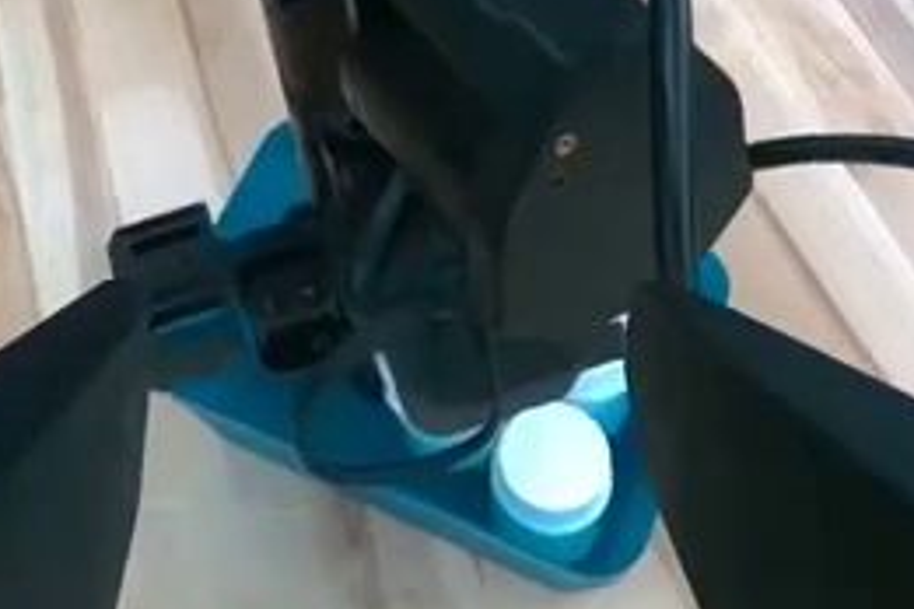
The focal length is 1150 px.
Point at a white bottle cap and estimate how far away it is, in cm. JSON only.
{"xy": [548, 467], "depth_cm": 36.7}
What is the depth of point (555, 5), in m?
0.20
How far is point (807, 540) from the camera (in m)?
0.08
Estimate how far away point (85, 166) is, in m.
0.55
